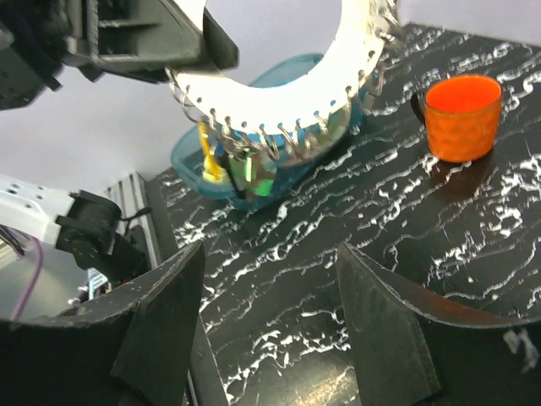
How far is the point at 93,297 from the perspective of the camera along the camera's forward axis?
0.547 metres

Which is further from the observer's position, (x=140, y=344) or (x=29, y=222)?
(x=29, y=222)

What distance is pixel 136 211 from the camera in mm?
670

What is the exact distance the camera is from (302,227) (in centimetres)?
48.2

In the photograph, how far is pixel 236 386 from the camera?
36.4 centimetres

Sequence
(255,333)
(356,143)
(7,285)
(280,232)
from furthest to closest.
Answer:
(7,285) > (356,143) > (280,232) > (255,333)

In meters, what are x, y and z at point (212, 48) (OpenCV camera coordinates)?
(-0.039, -0.100, 0.209)

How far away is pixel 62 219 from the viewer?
431 mm

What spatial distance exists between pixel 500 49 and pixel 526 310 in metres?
0.504

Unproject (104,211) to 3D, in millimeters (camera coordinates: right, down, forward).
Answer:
(-242, 8, 470)

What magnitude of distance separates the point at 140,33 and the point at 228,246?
0.348 meters

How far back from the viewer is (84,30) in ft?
0.703

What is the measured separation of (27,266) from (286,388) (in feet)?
2.071

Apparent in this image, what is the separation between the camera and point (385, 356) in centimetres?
8.5

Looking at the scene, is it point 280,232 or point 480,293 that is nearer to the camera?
point 480,293

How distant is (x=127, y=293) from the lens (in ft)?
0.290

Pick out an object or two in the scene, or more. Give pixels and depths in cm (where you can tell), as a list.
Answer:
- cup [461,117]: 39.9 cm
- keyring [296,93]

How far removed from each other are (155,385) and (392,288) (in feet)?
0.225
